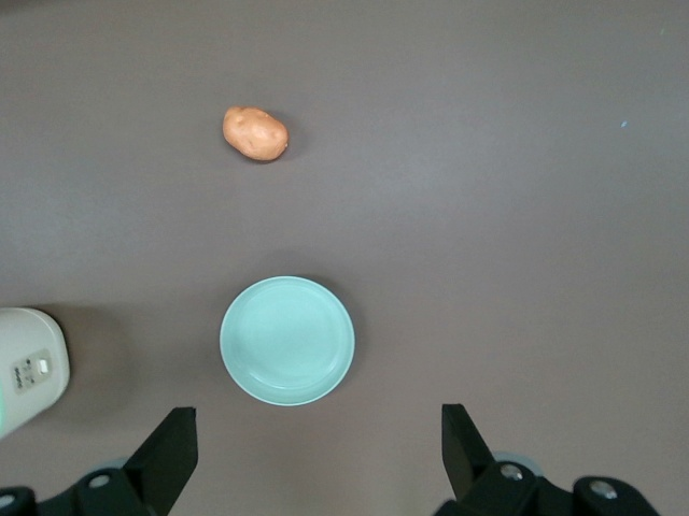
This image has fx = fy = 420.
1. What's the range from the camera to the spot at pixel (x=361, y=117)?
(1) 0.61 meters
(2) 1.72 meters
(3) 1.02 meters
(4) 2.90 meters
1
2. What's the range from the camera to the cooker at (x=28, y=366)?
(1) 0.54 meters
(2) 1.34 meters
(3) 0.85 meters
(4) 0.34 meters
1
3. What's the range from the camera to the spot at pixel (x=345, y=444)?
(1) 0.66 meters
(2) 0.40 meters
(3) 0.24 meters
1
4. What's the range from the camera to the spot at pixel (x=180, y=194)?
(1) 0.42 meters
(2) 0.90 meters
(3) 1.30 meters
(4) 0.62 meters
4
